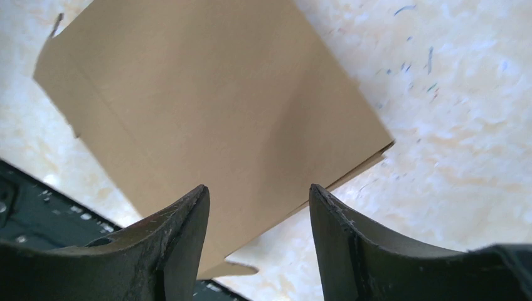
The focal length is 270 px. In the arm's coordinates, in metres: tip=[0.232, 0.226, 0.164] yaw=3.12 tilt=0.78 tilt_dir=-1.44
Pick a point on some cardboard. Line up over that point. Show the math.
Cardboard: at (200, 88)
Where the gripper would land: (275, 166)
Error right in the picture ≈ -0.064 m
Error up in the picture ≈ 0.066 m
Picture right, in the arm's axes = (cos(yaw), sin(yaw)) = (cos(3.12), sin(3.12)) = (-1.000, 0.022)
Picture up, in the arm's axes = (-sin(yaw), cos(yaw)) = (-0.022, -1.000)
Move = error right × picture right + error up × picture up = -0.064 × (-1.000, 0.022) + 0.066 × (-0.022, -1.000) = (0.063, -0.067) m
New position = tip + move = (0.232, 0.226) + (0.063, -0.067) = (0.295, 0.159) m
Distance to move = √(0.063² + (-0.067)²) = 0.092 m
Lined up before the move (within 0.02 m)? 0.092 ≥ 0.02, so no
